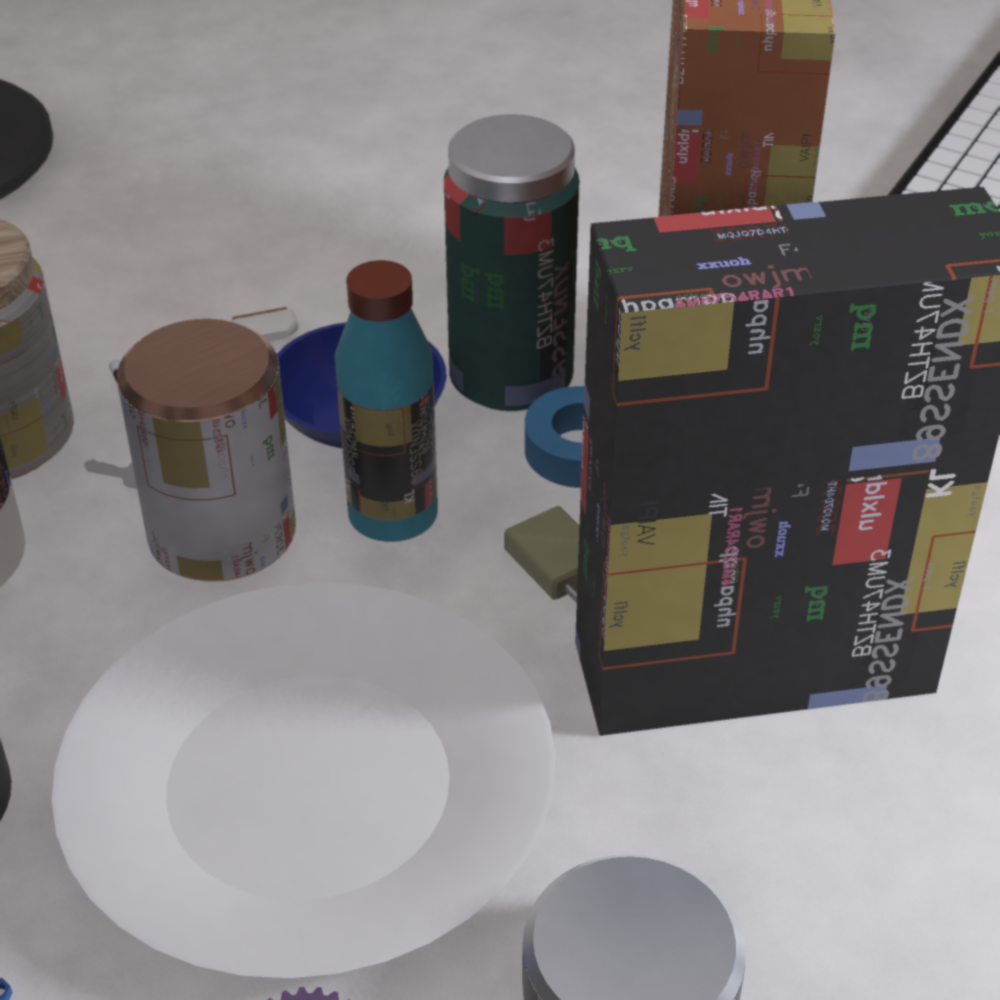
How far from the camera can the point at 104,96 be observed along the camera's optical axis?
47.71 inches

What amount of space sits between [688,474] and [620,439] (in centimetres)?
3.6

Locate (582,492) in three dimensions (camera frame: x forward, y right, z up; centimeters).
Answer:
(76.7, 3.6, 0.3)

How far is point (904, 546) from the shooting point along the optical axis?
74.3 centimetres

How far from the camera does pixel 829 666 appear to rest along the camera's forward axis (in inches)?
31.01

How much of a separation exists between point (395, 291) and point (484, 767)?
8.48 inches

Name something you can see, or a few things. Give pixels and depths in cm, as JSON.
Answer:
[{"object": "jar", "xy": [511, 259], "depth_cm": 88.9}, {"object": "bottle", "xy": [386, 407], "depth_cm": 83.0}]

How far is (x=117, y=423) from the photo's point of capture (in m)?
0.957

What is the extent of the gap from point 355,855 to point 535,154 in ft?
1.162

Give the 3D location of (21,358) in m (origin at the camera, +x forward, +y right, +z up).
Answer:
(0.878, -0.236, 0.070)

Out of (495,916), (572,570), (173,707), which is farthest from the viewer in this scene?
(572,570)

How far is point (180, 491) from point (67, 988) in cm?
23.2

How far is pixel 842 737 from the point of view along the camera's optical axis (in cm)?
79.5

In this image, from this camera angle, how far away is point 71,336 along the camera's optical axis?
3.326 feet

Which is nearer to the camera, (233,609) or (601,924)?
(601,924)

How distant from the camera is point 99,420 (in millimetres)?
959

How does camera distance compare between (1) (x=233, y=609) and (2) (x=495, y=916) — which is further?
(1) (x=233, y=609)

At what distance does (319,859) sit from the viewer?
74.2 cm
